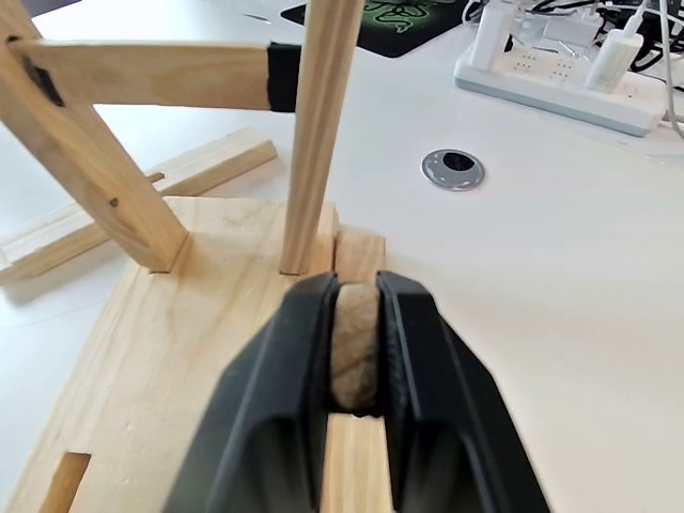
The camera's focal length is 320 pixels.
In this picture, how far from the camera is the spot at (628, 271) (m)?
0.235

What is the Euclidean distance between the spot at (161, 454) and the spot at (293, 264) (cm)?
10.3

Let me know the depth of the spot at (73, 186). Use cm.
13.7

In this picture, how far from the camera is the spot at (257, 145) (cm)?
29.6

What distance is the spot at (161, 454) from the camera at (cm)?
14.2

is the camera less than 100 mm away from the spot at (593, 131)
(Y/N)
N

